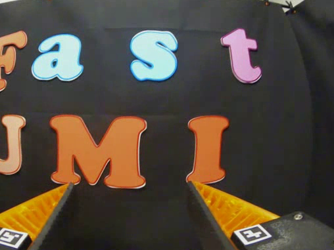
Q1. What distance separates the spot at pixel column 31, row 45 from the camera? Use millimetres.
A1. The spot at pixel column 31, row 45 sits about 765 mm away.

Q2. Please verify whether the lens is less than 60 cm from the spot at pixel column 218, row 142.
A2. no

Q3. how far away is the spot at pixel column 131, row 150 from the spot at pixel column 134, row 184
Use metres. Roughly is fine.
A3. Looks like 0.15 m.

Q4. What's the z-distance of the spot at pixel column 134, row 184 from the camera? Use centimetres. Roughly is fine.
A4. Close to 78 cm.

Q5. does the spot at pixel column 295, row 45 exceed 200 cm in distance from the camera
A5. no

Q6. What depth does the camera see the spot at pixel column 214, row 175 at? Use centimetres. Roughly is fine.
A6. It's 84 cm away.

